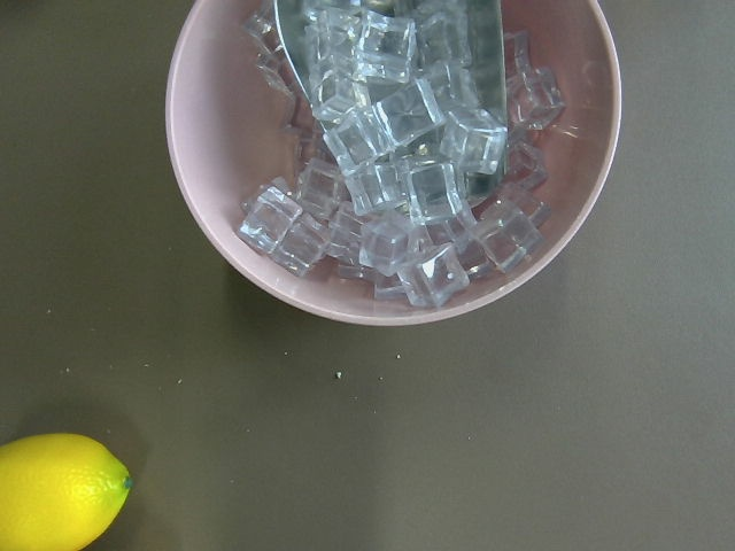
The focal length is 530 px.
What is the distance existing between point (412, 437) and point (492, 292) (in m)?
0.130

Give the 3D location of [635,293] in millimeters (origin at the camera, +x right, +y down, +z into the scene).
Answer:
(157, 11, 312)

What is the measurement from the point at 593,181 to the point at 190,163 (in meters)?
0.181

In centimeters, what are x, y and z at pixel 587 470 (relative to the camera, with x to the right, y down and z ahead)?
(12.6, 11.3, 30.6)

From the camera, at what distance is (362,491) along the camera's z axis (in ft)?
1.035

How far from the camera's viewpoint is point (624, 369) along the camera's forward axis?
0.309 metres

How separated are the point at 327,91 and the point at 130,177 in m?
0.167

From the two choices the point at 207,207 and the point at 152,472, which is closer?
the point at 207,207

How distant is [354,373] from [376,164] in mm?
136

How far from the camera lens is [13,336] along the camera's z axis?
0.342 meters

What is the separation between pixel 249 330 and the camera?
0.329 meters

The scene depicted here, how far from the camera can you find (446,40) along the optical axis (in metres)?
0.245

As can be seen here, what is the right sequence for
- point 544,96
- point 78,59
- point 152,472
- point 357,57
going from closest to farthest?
point 357,57
point 544,96
point 152,472
point 78,59

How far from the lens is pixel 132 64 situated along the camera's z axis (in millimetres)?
350

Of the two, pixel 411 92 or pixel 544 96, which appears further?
pixel 544 96

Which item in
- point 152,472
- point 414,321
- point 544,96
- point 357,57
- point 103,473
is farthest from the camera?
point 152,472

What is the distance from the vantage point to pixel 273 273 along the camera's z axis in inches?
9.82

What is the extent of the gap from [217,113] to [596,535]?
1.029ft

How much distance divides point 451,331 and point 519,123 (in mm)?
124

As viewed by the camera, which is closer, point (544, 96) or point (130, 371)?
point (544, 96)

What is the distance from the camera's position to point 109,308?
0.338 meters

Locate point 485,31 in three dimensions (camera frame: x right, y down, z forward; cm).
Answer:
(5.3, -11.1, 24.4)

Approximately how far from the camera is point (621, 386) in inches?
12.14
